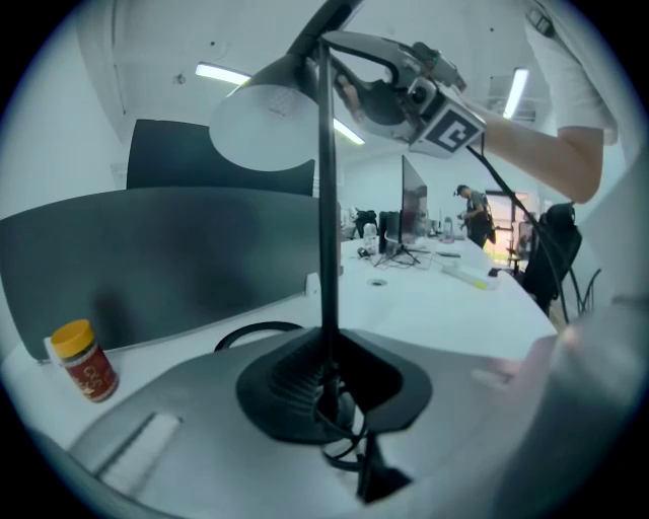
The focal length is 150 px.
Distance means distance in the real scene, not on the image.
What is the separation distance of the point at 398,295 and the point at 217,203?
1.500 feet

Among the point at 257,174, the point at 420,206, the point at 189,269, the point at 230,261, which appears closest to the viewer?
the point at 189,269

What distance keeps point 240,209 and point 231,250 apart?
0.08m

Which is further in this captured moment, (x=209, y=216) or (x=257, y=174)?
(x=257, y=174)

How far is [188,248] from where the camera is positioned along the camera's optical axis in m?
0.20

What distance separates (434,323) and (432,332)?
0.03 meters

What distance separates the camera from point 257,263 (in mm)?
296

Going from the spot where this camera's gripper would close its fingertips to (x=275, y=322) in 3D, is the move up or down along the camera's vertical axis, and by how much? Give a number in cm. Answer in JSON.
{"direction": "down", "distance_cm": 7.3}

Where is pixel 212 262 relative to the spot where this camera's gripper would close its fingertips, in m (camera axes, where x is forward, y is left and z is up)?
(0.121, 0.205, 0.043)

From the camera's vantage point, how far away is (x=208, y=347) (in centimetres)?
19.3

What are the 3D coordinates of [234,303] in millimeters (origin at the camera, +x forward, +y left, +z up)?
(273, 182, -96)

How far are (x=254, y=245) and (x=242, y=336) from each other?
17.0 centimetres

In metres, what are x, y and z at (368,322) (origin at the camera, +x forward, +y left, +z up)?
(0.278, -0.084, -0.131)

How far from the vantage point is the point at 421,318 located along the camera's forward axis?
272mm

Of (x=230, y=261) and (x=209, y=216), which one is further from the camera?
(x=230, y=261)

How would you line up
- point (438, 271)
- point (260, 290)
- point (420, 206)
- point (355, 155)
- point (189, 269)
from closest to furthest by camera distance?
point (189, 269)
point (260, 290)
point (438, 271)
point (420, 206)
point (355, 155)

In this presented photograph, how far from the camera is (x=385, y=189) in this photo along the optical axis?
3842 mm

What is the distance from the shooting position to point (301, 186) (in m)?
0.56

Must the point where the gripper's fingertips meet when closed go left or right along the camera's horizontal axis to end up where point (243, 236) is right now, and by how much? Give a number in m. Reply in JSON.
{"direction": "left", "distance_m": 0.162}

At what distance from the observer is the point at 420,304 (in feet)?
1.07

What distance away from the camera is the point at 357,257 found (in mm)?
828

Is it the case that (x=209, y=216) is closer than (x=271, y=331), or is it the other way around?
(x=209, y=216)

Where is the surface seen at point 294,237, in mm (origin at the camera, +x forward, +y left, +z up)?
(352, 73, 43)

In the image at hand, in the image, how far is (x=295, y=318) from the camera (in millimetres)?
294

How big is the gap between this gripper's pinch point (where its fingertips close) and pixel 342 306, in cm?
24.4

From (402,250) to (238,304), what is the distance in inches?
35.73

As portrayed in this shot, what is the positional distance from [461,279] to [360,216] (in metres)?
2.22
